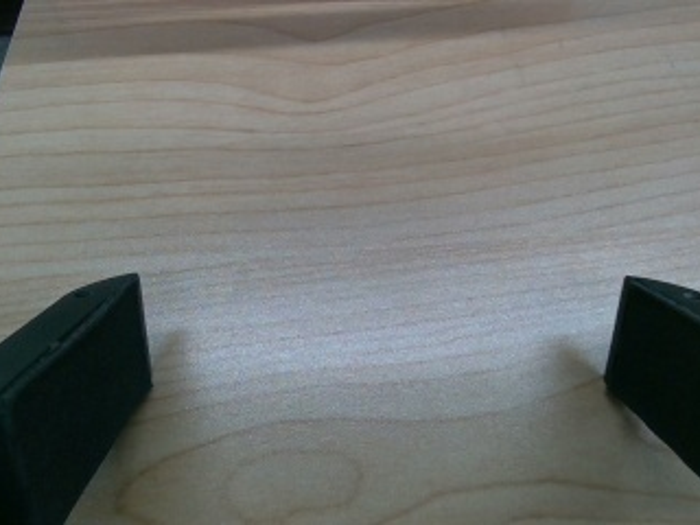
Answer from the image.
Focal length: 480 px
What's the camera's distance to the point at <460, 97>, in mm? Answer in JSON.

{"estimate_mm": 134}

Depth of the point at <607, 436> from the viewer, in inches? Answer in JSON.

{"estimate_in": 3.7}

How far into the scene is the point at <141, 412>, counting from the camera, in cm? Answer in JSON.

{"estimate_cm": 9.3}

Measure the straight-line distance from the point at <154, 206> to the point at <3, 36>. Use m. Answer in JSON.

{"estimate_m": 1.298}

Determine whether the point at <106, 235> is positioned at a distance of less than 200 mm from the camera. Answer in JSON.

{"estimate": true}

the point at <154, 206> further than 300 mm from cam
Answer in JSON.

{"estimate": false}

